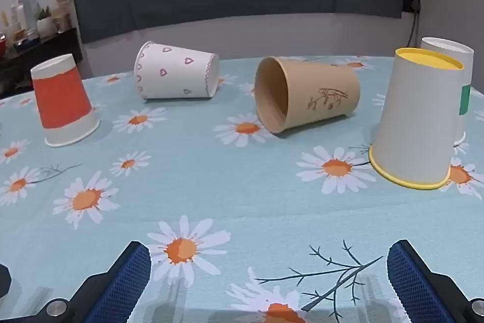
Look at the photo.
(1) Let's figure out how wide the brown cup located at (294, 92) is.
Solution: 5.6 cm, roughly.
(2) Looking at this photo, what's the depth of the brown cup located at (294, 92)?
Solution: The depth is 24.5 cm.
